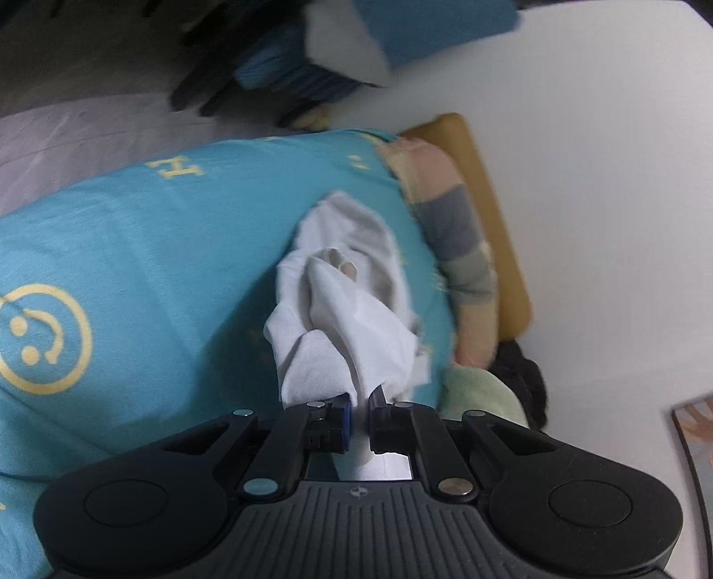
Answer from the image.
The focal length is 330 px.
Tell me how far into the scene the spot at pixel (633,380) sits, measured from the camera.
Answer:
Maybe 104.9 centimeters.
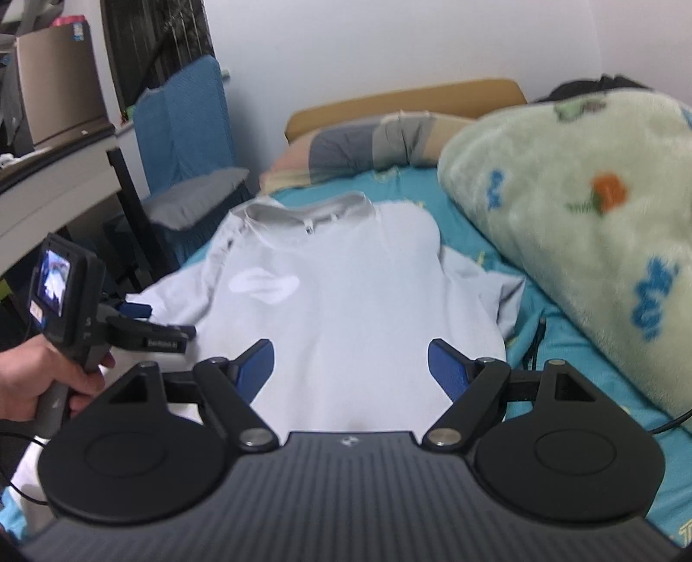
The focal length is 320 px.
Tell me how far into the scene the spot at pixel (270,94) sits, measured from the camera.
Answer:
Maybe 116.2 centimeters.
